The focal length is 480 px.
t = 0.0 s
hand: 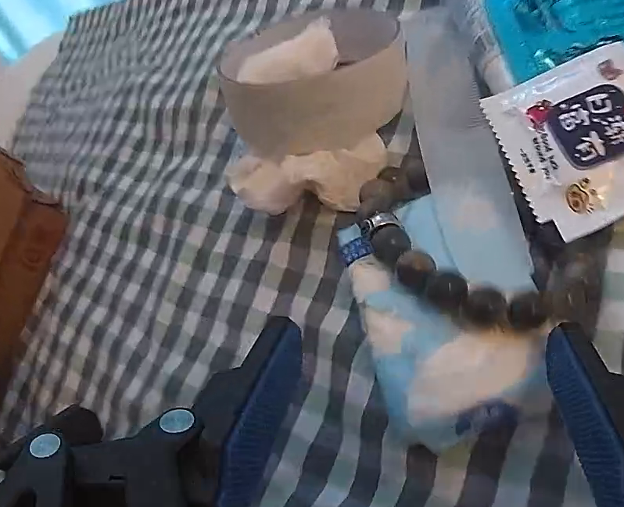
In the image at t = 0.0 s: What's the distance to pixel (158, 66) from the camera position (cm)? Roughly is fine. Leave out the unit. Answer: 33
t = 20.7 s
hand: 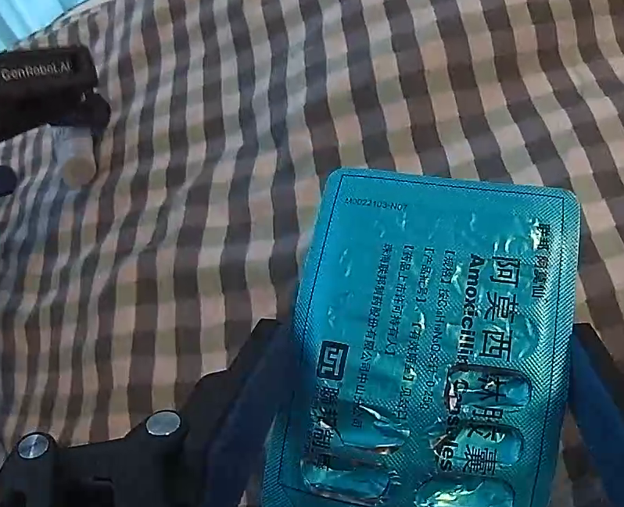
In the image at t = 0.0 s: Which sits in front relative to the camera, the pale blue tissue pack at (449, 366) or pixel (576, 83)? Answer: pale blue tissue pack at (449, 366)
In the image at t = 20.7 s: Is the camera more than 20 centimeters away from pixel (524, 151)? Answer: nope
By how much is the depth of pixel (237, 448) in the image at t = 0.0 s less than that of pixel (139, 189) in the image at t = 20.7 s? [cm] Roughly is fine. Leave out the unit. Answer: 13
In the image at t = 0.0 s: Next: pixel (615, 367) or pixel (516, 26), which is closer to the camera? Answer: pixel (615, 367)
